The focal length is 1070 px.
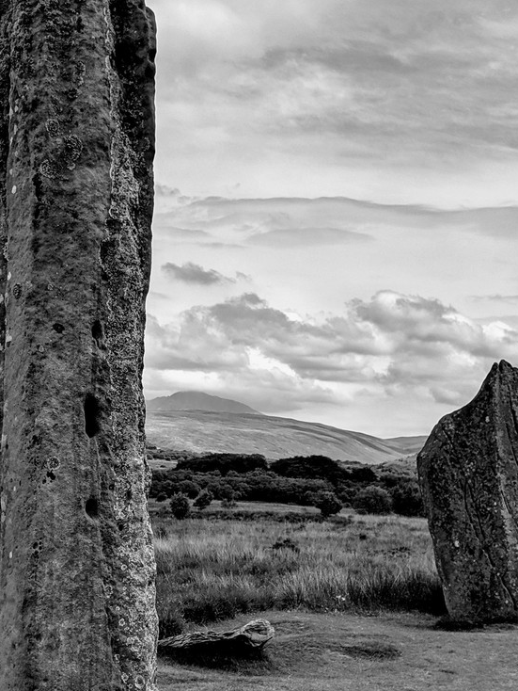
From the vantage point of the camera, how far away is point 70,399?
441 centimetres

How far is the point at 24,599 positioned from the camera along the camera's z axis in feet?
13.9

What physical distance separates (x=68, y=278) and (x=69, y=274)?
0.02 metres

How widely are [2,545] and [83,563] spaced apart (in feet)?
1.55

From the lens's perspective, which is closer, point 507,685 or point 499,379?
point 507,685

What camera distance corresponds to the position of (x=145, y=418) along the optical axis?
460cm

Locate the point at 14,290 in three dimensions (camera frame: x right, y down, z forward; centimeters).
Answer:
(-106, -24, 461)

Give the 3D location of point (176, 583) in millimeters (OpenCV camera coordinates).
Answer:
(-1368, 3923, 17425)

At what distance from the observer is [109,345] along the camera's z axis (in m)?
4.58

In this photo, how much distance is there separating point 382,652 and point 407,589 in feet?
13.9

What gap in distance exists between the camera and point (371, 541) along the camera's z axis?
26.4 m

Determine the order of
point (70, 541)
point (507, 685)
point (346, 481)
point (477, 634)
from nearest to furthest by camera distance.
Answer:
point (70, 541) < point (507, 685) < point (477, 634) < point (346, 481)

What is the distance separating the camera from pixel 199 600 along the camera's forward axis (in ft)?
50.6

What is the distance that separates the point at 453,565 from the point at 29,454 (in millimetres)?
12028

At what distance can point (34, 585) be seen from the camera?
4258 mm

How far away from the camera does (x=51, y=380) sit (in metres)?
4.41

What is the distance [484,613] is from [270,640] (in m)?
4.09

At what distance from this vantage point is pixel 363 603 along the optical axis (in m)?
16.4

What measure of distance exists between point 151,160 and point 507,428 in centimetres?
1238

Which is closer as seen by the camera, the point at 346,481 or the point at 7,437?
the point at 7,437

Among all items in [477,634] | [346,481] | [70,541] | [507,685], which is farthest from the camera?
[346,481]

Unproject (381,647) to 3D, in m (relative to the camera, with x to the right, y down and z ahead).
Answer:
(1.45, 3.61, 12.74)

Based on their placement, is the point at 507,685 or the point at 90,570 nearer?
the point at 90,570
